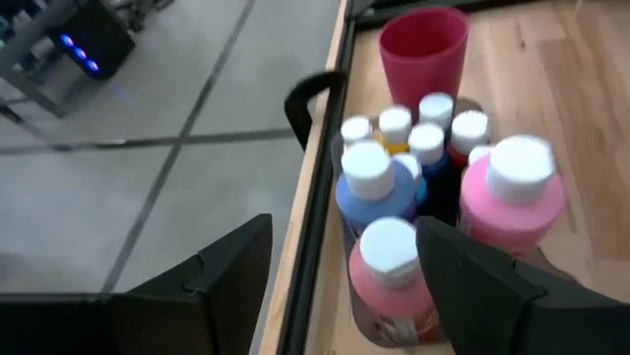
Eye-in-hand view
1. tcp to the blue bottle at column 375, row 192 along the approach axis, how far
6.3 cm
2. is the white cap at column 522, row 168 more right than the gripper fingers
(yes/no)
yes
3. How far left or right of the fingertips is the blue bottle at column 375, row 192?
2.1 cm to the right
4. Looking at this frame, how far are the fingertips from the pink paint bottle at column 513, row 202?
9.8 cm
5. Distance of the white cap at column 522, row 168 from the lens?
14.6 cm
